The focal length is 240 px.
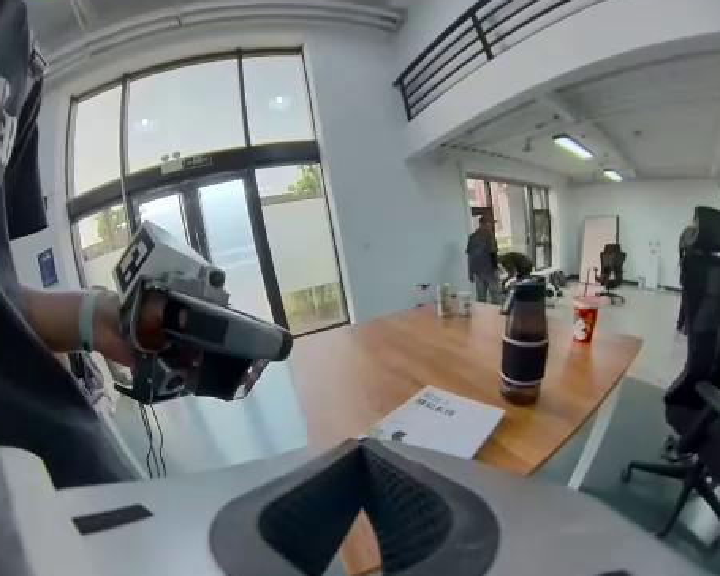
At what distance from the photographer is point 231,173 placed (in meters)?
2.806

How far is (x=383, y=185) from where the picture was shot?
3.314m

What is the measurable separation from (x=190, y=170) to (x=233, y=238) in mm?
1061

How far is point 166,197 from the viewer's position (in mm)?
2530

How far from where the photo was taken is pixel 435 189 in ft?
11.990

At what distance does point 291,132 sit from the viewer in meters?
3.068

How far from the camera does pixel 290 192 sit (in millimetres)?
3171

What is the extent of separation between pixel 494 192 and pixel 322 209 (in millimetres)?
3586

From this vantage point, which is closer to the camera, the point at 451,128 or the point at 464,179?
the point at 451,128

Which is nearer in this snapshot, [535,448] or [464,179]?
[535,448]

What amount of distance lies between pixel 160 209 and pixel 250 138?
1489 millimetres

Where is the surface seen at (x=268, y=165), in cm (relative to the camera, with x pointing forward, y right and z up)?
(297.7, -121.0, 166.1)

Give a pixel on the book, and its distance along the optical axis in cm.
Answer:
(434, 421), 40.5 cm

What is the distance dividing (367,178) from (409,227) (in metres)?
0.913

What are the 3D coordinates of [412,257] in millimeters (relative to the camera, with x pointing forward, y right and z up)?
(3552, 779, 471)

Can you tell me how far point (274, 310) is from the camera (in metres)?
3.163

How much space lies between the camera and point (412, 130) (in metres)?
3.105

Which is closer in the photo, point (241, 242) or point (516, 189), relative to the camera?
point (241, 242)
